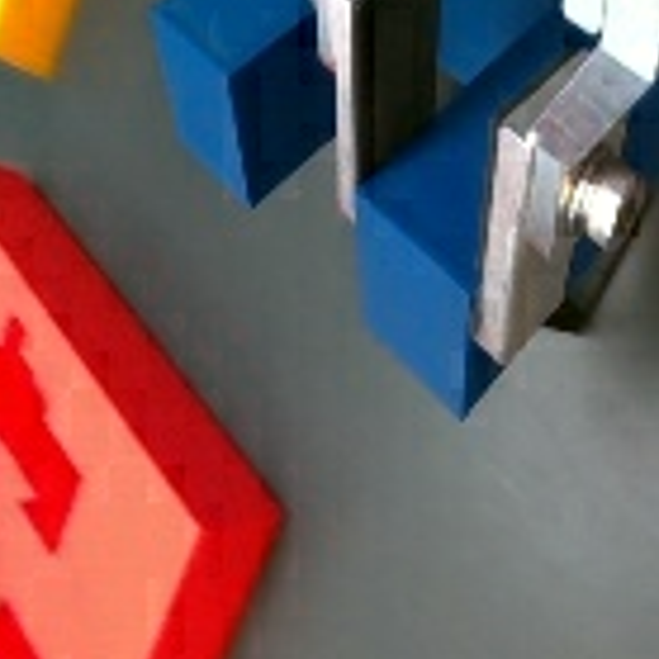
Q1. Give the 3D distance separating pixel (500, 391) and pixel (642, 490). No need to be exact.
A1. Roughly 2 inches

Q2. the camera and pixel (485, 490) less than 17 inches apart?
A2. Yes

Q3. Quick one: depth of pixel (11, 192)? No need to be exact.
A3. Roughly 16 inches

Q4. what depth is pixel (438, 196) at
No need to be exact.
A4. Roughly 6 inches

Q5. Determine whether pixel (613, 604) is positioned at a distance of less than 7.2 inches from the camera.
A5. No

